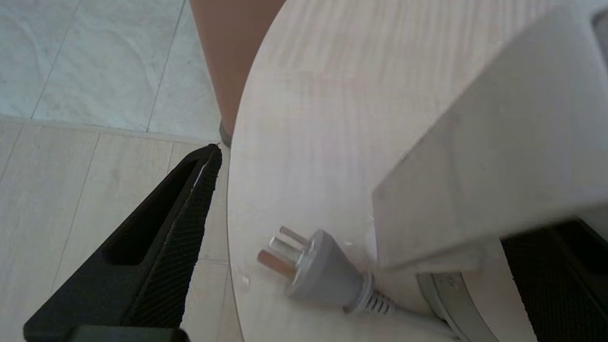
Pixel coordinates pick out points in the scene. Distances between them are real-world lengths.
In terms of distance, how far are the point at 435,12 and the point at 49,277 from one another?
1.031 metres

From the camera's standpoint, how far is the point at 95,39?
44.86 inches

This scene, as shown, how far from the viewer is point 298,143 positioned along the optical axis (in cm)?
22.6

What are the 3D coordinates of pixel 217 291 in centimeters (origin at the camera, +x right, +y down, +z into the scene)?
(-21.0, 29.6, 91.2)

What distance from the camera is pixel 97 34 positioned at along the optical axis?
1.146 meters

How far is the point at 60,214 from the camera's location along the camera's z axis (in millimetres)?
961

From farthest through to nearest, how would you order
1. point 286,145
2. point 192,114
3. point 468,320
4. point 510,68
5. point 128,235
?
point 192,114
point 286,145
point 468,320
point 128,235
point 510,68

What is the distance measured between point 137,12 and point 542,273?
1.350m

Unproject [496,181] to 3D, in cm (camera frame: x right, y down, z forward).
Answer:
(3.9, 0.2, 7.1)

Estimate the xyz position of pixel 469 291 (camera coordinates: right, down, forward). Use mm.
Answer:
(87, 63, 188)

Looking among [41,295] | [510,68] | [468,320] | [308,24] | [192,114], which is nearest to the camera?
[510,68]

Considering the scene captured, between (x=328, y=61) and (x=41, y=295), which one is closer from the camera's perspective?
(x=328, y=61)

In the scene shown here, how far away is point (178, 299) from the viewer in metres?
0.089

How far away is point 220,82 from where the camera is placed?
78.2 centimetres

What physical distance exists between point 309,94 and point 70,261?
3.061ft

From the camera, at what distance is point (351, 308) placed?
0.184 m

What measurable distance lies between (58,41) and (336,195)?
4.091ft

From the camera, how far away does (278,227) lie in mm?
207

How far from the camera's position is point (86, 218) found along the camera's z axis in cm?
96.2

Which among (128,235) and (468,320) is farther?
(468,320)

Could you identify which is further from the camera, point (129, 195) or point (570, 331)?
point (129, 195)

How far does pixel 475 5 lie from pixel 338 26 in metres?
0.114

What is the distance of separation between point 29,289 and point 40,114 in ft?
1.550
